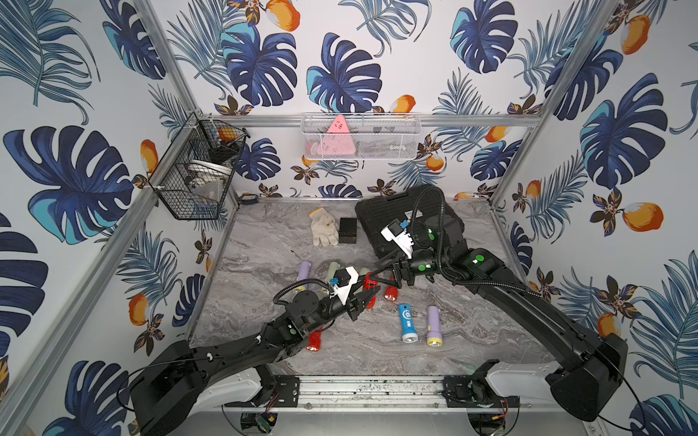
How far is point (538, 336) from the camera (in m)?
0.460
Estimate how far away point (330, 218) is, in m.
1.146
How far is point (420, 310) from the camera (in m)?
0.917
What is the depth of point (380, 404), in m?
0.753
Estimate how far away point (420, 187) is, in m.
1.226
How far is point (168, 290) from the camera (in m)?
0.831
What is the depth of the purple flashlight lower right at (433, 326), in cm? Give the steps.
True span ≈ 13.2 cm
Endpoints: (433, 304), (433, 347)
Span in the image = 347 - 304 = 43 px
Focal length ≈ 270 px
Distance from the camera = focal length · true span / span in the image = 270 · 13.2 / 43 = 82.9 cm
